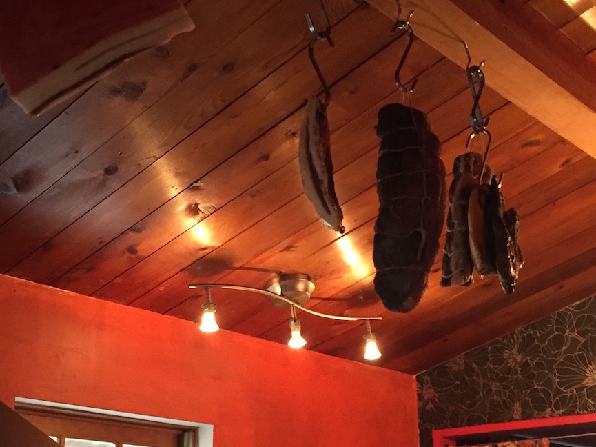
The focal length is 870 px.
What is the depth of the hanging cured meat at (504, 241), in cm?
191.6
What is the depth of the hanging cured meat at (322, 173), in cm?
169.0
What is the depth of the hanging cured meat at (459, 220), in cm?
192.1
